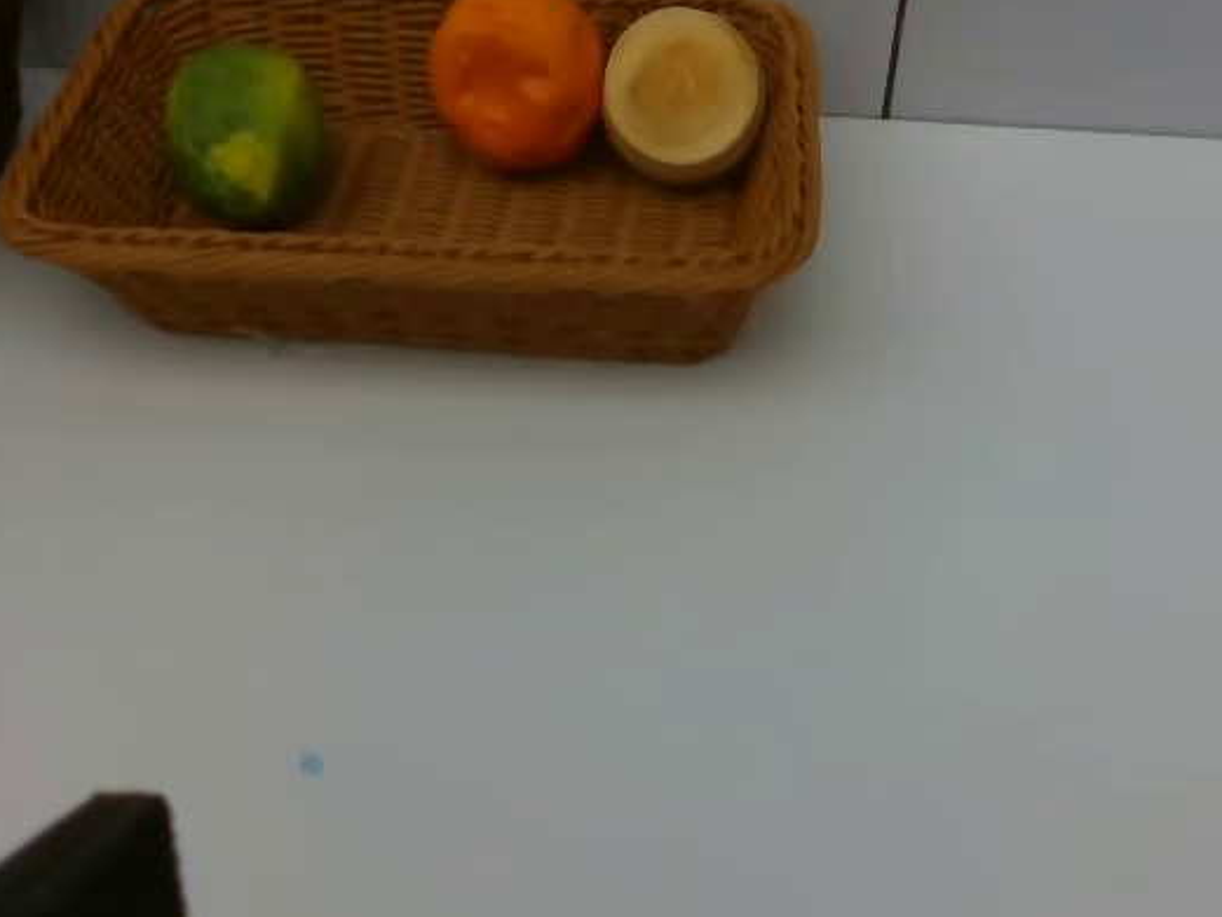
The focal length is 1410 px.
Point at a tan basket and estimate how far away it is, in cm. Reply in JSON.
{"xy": [416, 296], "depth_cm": 50.8}
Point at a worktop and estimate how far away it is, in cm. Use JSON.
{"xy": [850, 622], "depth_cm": 45.9}
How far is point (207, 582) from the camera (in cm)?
47.1
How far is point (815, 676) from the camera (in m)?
0.444
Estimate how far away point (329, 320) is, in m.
0.530
